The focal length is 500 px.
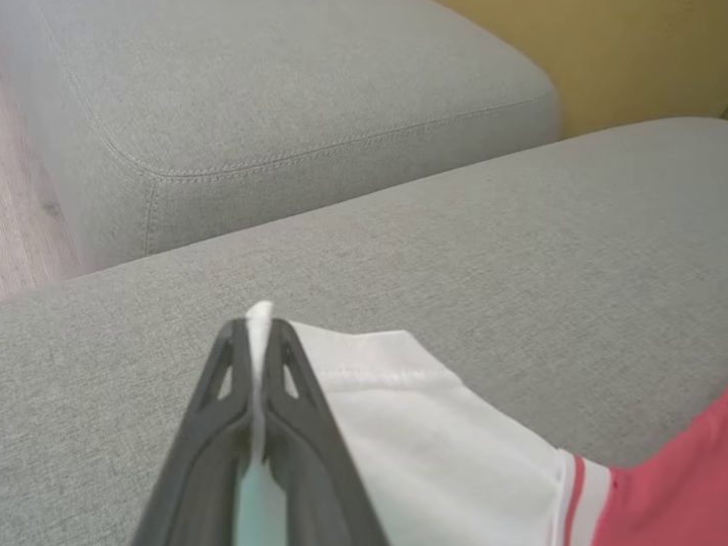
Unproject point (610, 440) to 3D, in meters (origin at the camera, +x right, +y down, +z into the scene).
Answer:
(0.103, 0.071, 0.229)

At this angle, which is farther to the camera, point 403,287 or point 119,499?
point 403,287

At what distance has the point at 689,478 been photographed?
0.220 metres

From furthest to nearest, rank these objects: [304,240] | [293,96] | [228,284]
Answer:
[293,96]
[304,240]
[228,284]

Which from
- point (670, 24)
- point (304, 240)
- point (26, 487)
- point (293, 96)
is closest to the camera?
point (26, 487)

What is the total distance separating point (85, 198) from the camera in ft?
1.375

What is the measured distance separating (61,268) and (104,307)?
0.565 metres

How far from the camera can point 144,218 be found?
1.272ft

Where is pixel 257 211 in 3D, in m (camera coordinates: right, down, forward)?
(-0.091, -0.053, 0.420)

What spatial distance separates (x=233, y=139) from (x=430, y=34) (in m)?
0.305

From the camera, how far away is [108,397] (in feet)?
0.636

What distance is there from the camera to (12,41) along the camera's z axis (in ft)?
2.058

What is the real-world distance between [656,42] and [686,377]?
51.2 centimetres

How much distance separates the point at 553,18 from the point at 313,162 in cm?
42.9

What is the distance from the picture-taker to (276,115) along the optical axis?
44.0 centimetres

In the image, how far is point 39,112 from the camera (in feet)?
1.701

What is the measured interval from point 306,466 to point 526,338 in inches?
8.35

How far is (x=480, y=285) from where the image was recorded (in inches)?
11.37

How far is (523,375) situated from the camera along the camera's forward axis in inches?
9.64

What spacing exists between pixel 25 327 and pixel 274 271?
135 millimetres

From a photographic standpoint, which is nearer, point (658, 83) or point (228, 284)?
point (228, 284)

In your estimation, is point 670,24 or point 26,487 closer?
point 26,487

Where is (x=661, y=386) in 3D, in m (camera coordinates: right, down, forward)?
(0.137, 0.054, 0.258)
